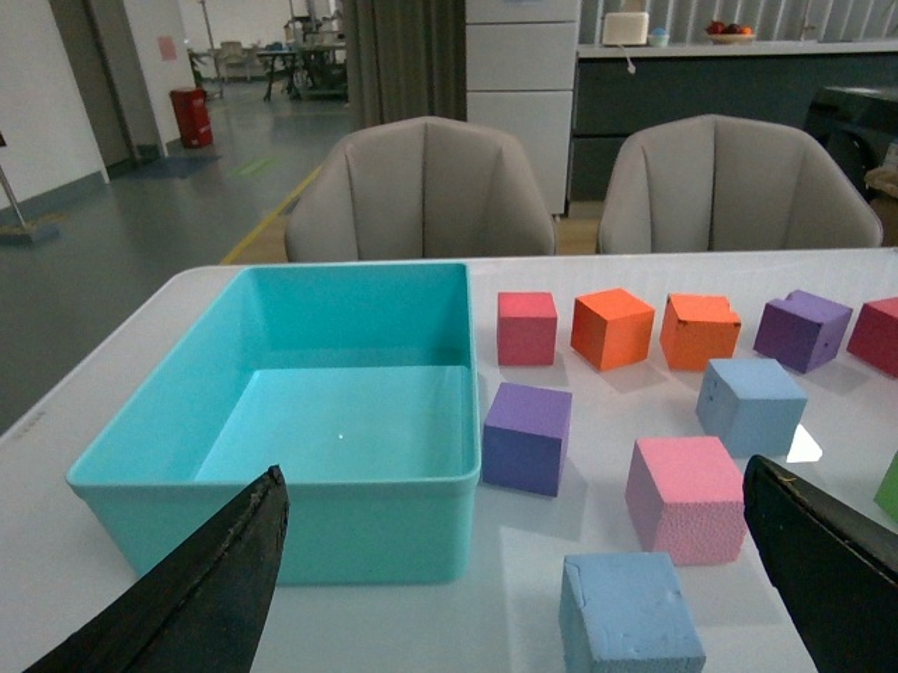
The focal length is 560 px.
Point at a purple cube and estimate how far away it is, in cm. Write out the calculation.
Location: (526, 439)
Endpoints: (517, 489), (533, 387)
Apparent size = √((533 - 517)² + (489 - 387)²) = 103 px
Actual size ≈ 8.0 cm
Depth = focal length · actual size / apparent size = 560 · 8.0 / 103 = 43.5 cm
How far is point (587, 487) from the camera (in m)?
0.441
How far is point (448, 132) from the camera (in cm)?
105.7
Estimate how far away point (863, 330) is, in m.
0.578
